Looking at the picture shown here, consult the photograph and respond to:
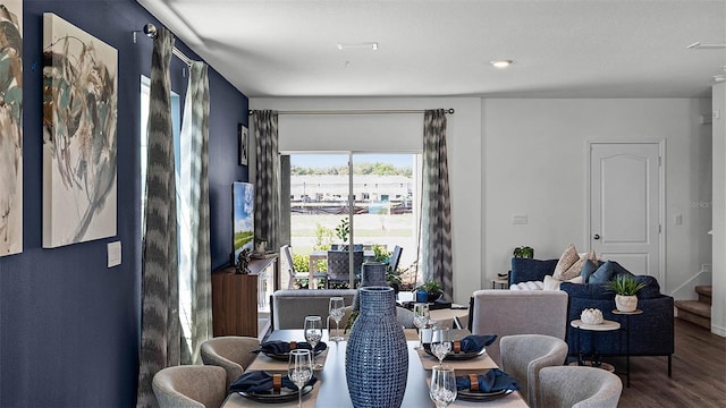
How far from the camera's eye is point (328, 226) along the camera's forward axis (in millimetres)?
7805

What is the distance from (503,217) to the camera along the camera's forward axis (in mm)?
7898

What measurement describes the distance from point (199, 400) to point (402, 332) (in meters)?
0.99

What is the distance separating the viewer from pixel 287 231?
7793mm

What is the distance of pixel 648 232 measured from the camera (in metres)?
7.94

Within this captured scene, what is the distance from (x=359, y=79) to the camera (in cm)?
648

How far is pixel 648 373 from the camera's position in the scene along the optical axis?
530 cm

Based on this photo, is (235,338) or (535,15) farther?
(535,15)

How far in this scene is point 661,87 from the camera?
23.1 feet

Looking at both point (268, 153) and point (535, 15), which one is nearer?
point (535, 15)

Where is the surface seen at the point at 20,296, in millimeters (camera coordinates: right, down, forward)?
(-1288, 348, 2436)

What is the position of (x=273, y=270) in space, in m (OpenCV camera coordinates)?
(-0.98, 0.73, 7.14)

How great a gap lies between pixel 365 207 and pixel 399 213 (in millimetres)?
422

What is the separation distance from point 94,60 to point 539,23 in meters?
2.80

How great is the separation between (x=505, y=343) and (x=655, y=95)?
18.3ft

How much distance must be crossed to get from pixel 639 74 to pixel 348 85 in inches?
113

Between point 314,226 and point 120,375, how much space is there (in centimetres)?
440

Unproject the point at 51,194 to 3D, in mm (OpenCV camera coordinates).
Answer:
(-1253, -39, 2604)

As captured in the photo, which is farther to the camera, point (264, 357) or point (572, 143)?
point (572, 143)

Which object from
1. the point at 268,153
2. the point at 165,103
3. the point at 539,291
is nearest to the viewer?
the point at 165,103

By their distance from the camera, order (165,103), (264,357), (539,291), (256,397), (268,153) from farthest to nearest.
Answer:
(268,153) → (539,291) → (165,103) → (264,357) → (256,397)

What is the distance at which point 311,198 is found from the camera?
779 cm

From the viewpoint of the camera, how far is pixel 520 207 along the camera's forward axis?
7.90 metres
